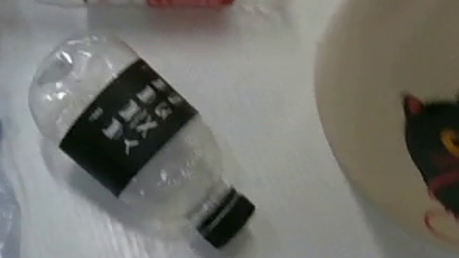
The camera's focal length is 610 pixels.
Would the bottle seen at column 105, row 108 have to shift to the right or to the left to be centred horizontally in the shot?
right
Is the gripper opening of 0.08 m wide enough to fit around the bottle?
yes
